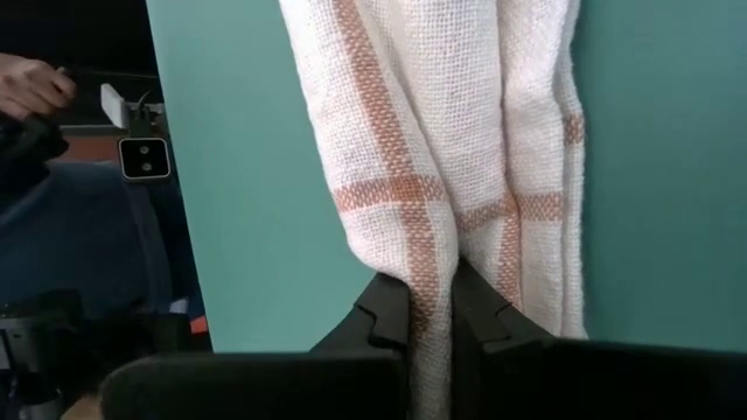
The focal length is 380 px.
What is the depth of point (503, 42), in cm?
10.0
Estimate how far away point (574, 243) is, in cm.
10.1
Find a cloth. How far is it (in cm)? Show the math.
Position in the image: (439, 89)
Opposite edges: (339, 210), (579, 200)
Size in pixels = √((579 - 339)² + (210 - 200)²) = 240 px
True size ≈ 6.4 cm
Distance = focal length × true size / size in pixels = 380 × 6.4 / 240 = 10.1 cm
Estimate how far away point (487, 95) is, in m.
0.10
